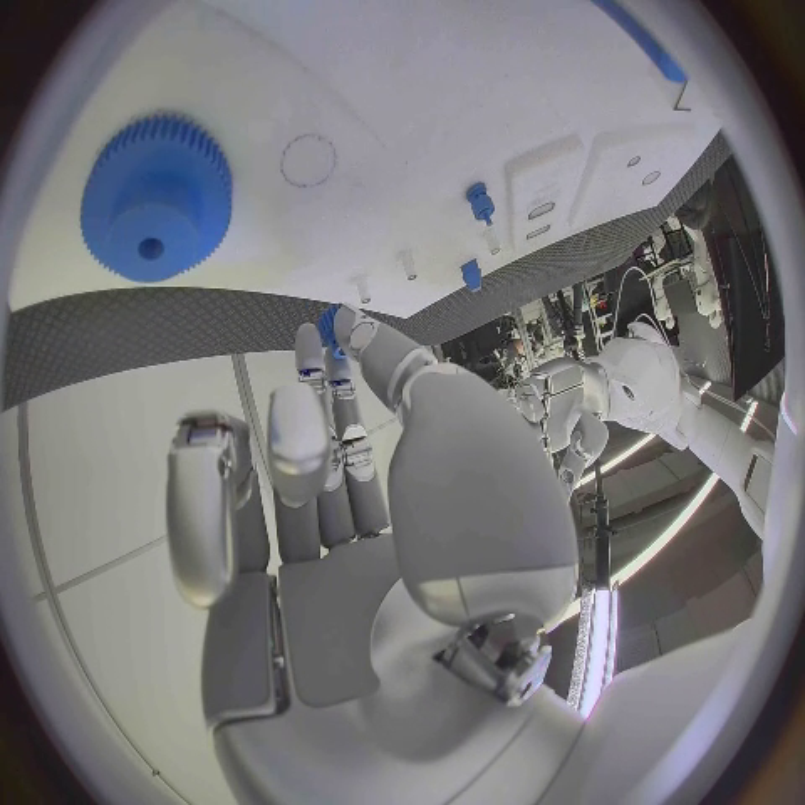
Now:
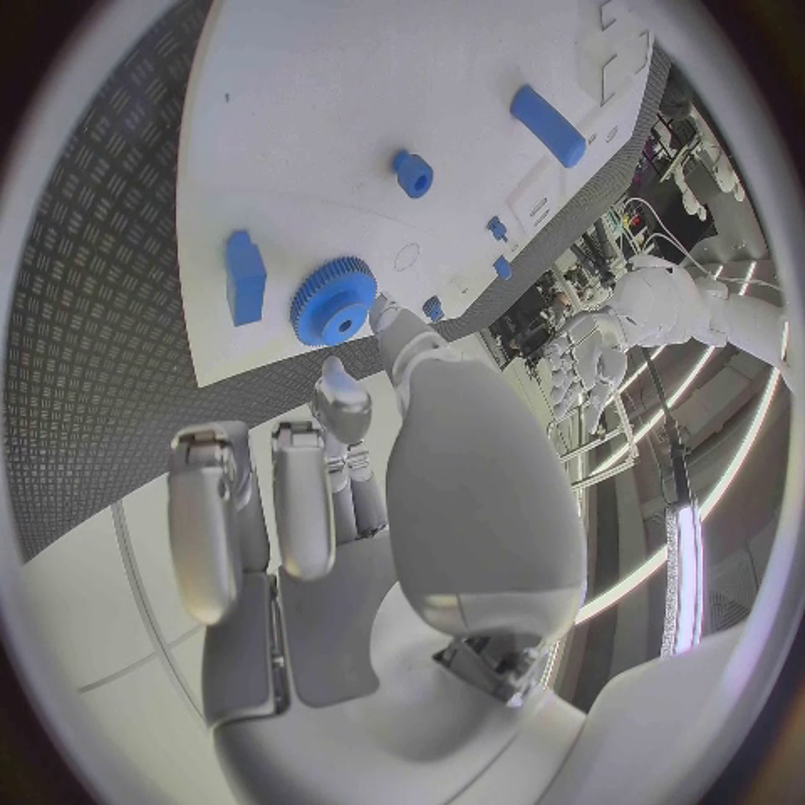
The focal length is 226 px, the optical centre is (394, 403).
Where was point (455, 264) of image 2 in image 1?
[407, 229]
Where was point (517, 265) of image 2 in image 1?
[488, 286]
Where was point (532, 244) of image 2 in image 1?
[514, 266]
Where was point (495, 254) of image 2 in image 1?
[468, 248]
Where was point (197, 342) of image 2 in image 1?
out of view
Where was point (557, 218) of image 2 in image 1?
[549, 251]
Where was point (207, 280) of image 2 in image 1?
out of view
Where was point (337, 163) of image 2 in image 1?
out of view
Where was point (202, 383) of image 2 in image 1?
out of view
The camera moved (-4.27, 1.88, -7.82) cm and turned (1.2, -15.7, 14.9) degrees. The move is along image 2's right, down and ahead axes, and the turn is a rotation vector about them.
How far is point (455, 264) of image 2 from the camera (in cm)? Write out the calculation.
Same point in image 1: (407, 229)
Lens distortion: too large to triangulate
Depth by eye ≈ 21.9 cm
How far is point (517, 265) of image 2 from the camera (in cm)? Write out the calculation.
Same point in image 1: (488, 286)
Lens distortion: too large to triangulate
Depth by eye ≈ 36.1 cm
